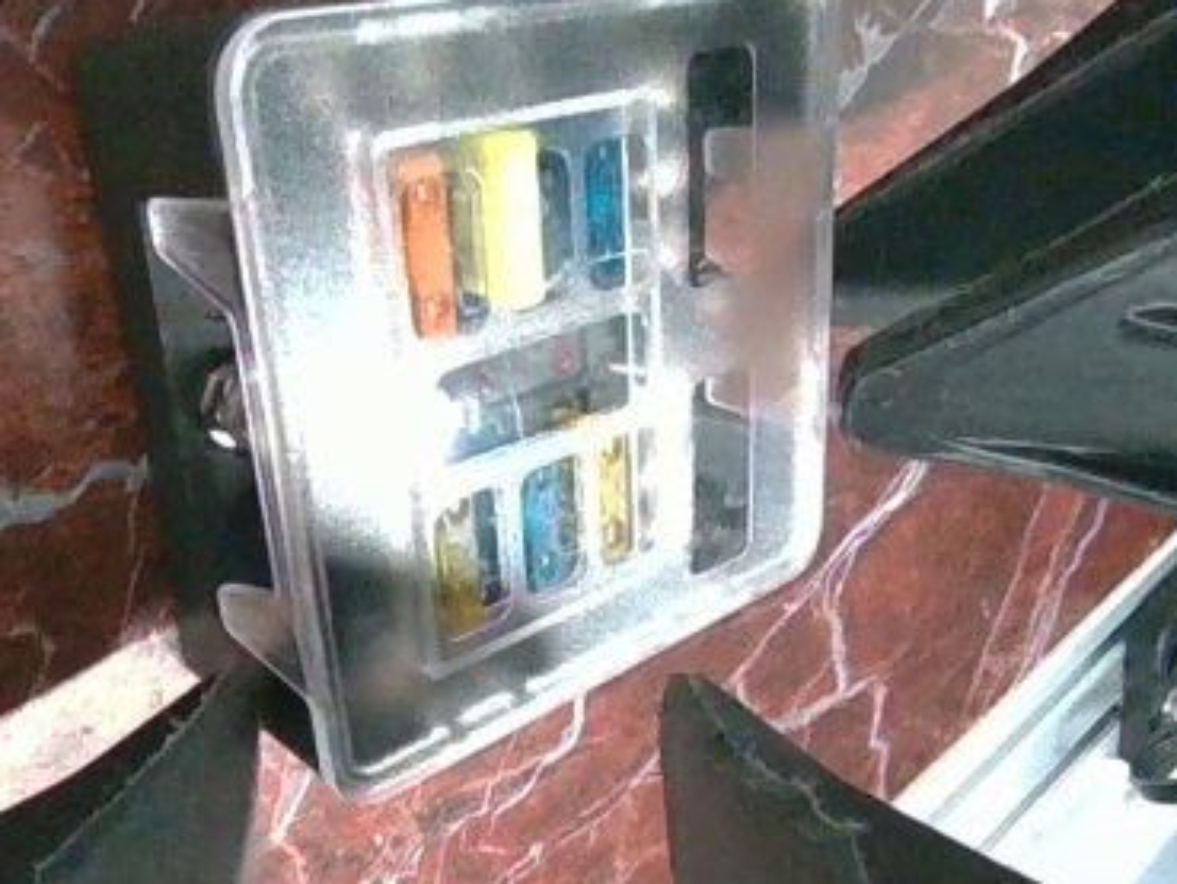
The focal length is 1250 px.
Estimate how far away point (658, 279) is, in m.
0.149
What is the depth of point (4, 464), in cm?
14.2
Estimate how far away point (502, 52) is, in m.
0.126
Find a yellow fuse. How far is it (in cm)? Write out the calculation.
Position in the image: (505, 154)
Opposite edges: (506, 132), (516, 308)
Size in the image = √((516 − 506)² + (308 − 132)²) = 176 px
Real size ≈ 1.8 cm
Distance = focal length × real size / size in the image = 1250 × 1.8 / 176 = 12.8 cm
